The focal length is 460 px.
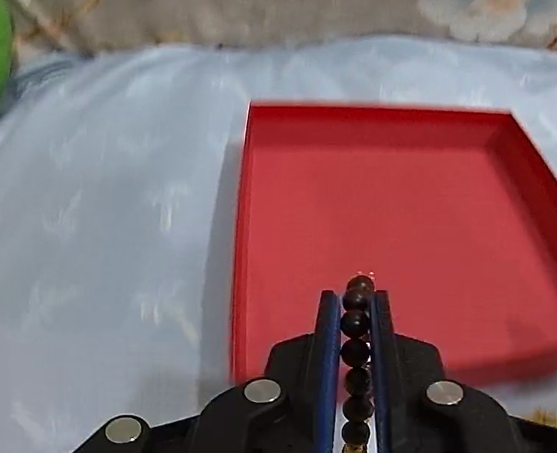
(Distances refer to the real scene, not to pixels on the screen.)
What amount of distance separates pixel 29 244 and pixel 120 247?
0.269 ft

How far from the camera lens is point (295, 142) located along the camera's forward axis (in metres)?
0.394

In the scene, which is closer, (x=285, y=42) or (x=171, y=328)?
(x=171, y=328)

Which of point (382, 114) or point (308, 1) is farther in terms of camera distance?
point (308, 1)

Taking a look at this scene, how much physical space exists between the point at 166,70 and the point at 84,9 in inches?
6.36

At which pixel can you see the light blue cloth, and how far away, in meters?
(20, 334), 0.272 meters

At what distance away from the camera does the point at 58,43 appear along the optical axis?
1.728ft

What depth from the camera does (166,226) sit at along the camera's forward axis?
33.4 cm

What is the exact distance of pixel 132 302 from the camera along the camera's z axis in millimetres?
292

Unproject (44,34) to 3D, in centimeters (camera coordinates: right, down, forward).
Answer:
(-32.5, -24.3, 51.6)

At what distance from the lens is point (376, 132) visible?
385mm

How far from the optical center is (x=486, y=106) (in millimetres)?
423

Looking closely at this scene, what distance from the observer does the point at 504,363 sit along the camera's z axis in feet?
0.689

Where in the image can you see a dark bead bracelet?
[356, 356]

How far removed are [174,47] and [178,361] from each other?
0.398 metres

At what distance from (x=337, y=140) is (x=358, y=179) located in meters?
0.044

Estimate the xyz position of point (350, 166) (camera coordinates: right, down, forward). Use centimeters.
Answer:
(6.1, -5.1, 38.5)

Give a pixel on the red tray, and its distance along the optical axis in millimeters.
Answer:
(413, 214), 346 millimeters

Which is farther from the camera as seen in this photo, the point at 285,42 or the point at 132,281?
the point at 285,42

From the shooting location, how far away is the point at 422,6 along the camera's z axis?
19.19 inches
